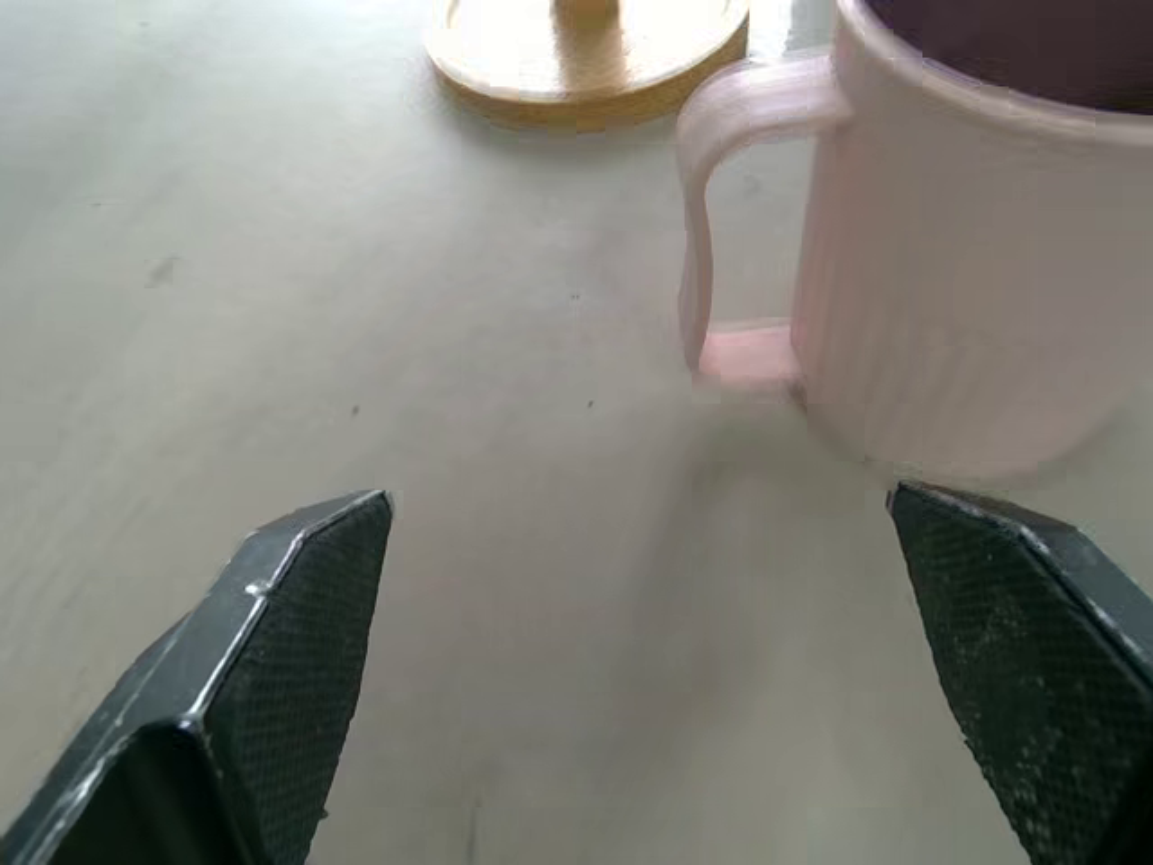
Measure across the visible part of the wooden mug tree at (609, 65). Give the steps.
Real span ≈ 10.3 cm
Opposite edges: (435, 65), (721, 65)
Span in pixels = 721 − 435 = 286 px
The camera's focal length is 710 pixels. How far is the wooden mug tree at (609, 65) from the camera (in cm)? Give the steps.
Distance = focal length × real span / span in pixels = 710 × 10.3 / 286 = 25.6 cm
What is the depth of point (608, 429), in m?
0.180
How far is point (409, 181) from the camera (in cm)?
24.6
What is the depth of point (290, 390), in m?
0.202
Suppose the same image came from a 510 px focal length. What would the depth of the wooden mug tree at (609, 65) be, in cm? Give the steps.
Distance = focal length × real span / span in pixels = 510 × 10.3 / 286 = 18.4 cm
